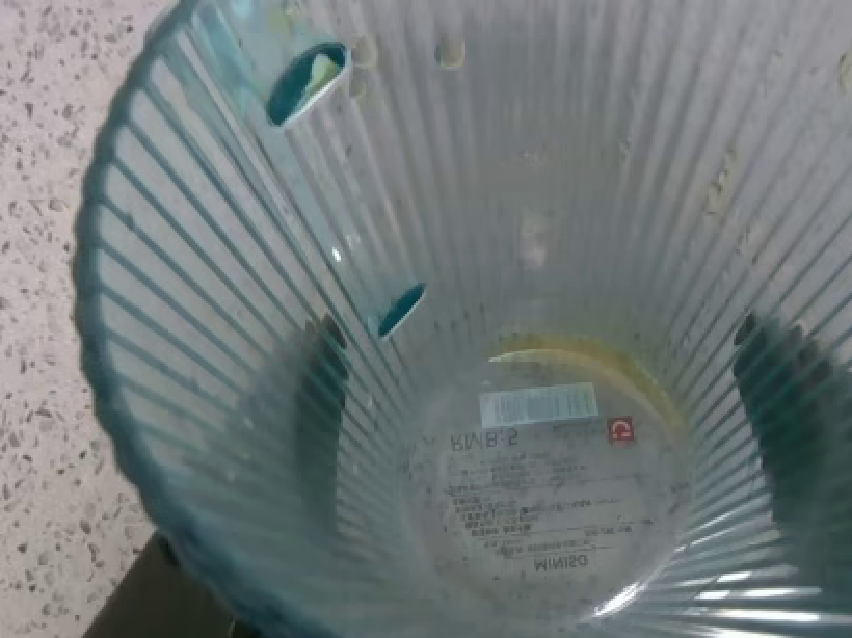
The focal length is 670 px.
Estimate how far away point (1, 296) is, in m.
0.197
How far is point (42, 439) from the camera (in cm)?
18.9
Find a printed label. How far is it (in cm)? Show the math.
Pixel: (539, 400)
Opposite edges: (480, 411), (595, 400)
Size in pixels = sqrt((595 - 480)**2 + (411 - 400)**2) = 116 px
Real size ~ 2.7 cm
Depth = focal length * real size / size in pixels = 670 * 2.7 / 116 = 15.6 cm
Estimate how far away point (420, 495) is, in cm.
14.9
